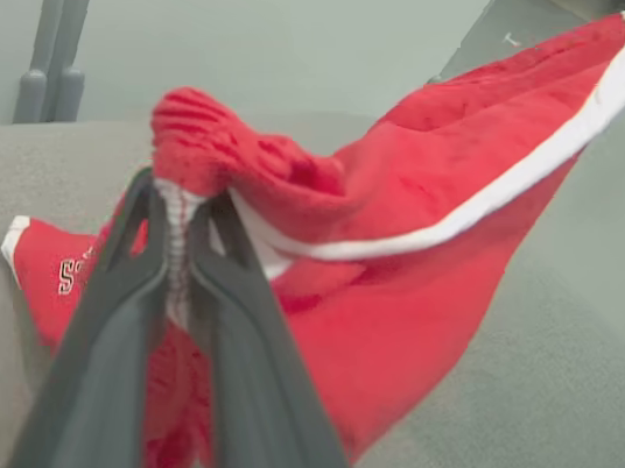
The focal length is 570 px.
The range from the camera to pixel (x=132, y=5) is 77 cm.
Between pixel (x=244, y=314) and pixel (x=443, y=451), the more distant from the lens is pixel (x=443, y=451).
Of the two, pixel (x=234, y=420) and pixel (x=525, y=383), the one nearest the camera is pixel (x=234, y=420).
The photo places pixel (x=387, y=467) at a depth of 43 cm.
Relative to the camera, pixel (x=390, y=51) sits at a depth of 128 cm.
